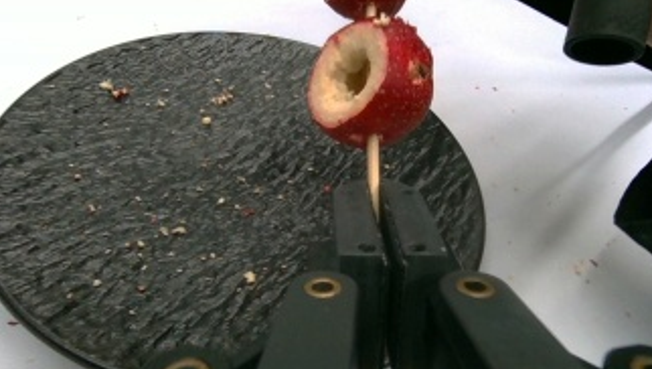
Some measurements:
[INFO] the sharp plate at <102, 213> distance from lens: 6.6 in
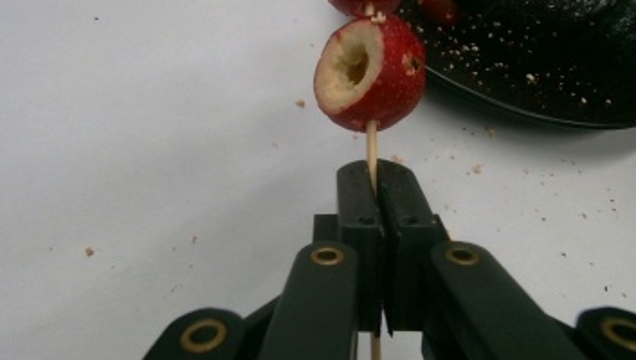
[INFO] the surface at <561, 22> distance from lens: 10.0 in
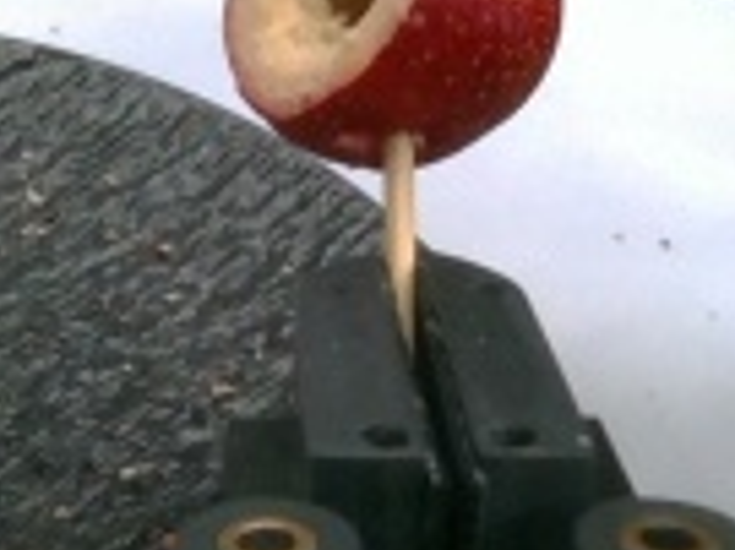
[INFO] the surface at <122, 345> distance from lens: 8.3 in
